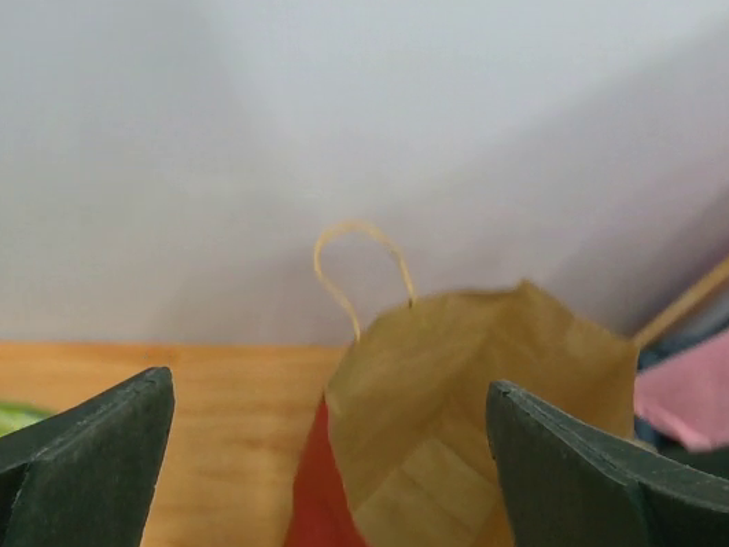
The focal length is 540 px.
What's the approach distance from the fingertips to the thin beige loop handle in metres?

Approx. 0.345 m

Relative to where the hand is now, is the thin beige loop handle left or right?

Right

